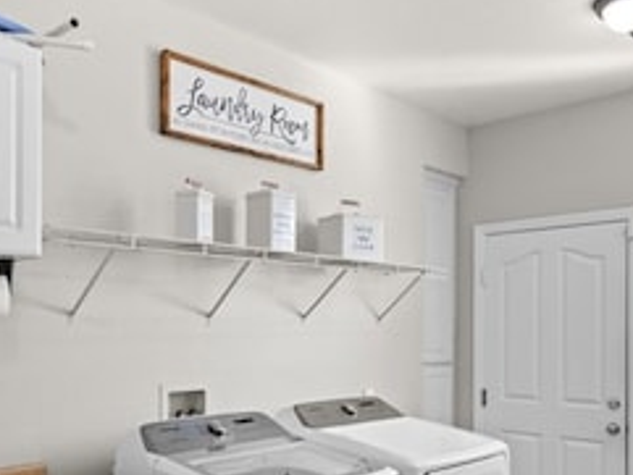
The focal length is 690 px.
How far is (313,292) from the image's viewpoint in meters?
3.12

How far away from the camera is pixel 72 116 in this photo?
89.4 inches

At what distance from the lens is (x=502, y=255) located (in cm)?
408

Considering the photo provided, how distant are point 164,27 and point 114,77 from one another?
1.06ft

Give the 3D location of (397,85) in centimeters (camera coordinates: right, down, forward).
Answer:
(38, -72, 360)

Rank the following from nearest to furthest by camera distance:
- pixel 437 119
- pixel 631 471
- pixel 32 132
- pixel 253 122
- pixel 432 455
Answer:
pixel 32 132 → pixel 432 455 → pixel 253 122 → pixel 631 471 → pixel 437 119

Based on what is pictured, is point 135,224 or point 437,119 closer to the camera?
point 135,224

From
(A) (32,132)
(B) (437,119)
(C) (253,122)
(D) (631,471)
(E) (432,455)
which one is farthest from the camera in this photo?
(B) (437,119)

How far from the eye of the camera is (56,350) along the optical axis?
83.9 inches

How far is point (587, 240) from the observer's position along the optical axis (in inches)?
149

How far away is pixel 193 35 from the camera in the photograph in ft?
8.89

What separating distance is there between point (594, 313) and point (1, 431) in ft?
9.71

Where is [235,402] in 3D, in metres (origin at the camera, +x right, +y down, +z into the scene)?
(-0.34, 0.67, 2.66)

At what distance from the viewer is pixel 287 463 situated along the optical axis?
7.16 ft

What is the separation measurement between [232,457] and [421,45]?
1946 mm

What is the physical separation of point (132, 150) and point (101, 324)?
626 millimetres

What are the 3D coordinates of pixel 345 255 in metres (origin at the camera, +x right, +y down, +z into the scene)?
(0.11, 0.10, 2.94)

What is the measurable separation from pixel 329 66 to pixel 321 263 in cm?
95

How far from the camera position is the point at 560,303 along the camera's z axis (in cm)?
381

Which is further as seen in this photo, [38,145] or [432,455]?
[432,455]

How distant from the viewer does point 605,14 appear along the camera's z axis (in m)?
2.74

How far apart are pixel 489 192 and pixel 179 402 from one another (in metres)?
2.44

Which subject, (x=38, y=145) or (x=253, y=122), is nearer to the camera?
(x=38, y=145)
